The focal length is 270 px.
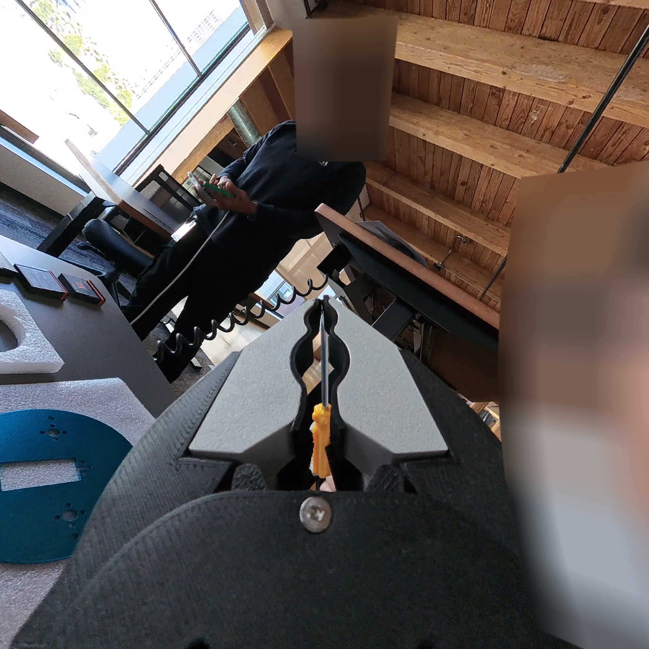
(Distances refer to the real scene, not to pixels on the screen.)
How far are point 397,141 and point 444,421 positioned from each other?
4551mm

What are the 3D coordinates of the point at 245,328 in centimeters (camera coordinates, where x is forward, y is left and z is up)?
(439.2, 127.9, -6.8)

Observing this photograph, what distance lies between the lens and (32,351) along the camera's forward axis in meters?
0.253

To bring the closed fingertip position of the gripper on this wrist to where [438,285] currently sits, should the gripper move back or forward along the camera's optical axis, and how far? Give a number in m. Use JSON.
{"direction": "forward", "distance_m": 0.467}

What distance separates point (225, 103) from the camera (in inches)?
102.64

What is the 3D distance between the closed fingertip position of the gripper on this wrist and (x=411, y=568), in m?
0.122

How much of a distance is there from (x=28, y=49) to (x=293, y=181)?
9.424 ft

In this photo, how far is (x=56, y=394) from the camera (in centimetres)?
24.5

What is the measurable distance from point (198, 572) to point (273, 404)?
38 millimetres

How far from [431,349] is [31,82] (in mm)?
3534

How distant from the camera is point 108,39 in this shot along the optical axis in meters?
2.261

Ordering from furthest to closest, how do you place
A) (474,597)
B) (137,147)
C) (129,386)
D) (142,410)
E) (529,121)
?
(137,147), (529,121), (129,386), (142,410), (474,597)

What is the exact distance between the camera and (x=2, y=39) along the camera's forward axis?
1.935m

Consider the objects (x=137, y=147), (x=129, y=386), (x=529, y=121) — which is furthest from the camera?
(x=137, y=147)

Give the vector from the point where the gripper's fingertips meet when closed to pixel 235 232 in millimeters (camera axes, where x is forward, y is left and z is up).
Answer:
(769, 302, 297)

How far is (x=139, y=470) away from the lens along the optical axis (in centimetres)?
6.1

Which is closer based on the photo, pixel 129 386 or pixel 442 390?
pixel 442 390

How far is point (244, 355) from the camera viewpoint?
0.310 ft

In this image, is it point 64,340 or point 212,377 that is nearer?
point 212,377

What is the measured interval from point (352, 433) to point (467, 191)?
170.73 inches

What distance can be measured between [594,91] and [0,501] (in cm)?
291.5

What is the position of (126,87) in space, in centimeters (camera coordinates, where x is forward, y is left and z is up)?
(251.5, 182.5, 218.7)

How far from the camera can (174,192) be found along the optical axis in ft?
6.674

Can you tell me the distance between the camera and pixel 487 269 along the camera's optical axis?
4.606m

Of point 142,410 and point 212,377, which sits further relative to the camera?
point 142,410

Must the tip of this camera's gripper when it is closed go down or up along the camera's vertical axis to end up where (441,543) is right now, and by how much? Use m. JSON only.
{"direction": "down", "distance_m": 0.052}

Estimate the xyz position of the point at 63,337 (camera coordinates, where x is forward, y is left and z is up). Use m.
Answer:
(0.316, 0.303, -0.015)
